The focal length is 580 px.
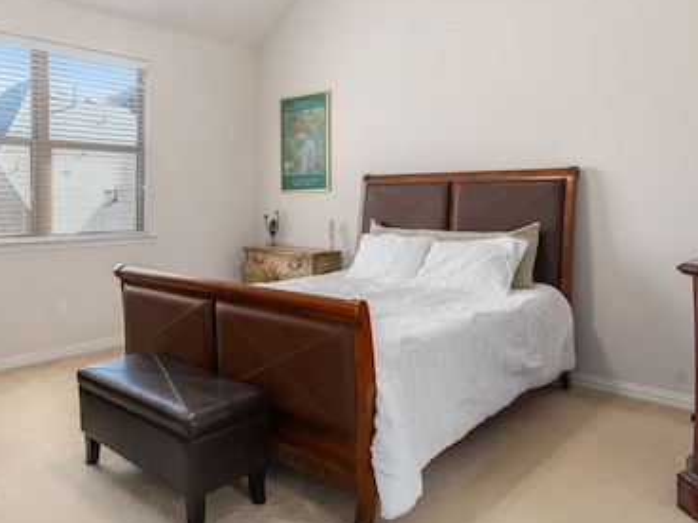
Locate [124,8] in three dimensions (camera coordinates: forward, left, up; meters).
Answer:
(4.31, 1.80, 2.03)

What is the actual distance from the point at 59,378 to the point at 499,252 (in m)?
2.97

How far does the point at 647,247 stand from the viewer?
12.5 feet

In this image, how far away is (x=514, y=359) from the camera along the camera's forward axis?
10.2ft

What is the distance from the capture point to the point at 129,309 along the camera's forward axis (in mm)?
3068

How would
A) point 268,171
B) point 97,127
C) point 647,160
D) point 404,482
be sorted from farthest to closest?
point 268,171 → point 97,127 → point 647,160 → point 404,482

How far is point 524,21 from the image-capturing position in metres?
4.01

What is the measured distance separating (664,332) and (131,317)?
10.2 ft

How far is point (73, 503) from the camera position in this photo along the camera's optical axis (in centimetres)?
233

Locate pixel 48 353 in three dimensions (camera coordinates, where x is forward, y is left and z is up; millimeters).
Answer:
(4176, 2270, -697)

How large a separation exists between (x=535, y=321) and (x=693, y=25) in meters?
1.92

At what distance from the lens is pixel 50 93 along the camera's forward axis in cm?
407

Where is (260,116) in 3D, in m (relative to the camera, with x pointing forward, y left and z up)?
(5.61, 0.89, 1.45)

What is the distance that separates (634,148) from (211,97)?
3390 mm

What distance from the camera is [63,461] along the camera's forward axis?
2.67 metres

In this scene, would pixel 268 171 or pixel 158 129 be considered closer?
pixel 158 129

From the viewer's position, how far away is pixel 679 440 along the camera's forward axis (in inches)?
129

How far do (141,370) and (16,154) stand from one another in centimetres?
244

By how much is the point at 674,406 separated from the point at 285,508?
2.55m

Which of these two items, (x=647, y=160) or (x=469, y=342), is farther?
(x=647, y=160)

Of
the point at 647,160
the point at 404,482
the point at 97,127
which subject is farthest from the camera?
the point at 97,127

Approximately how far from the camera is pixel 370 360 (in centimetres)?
215

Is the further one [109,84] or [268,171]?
[268,171]
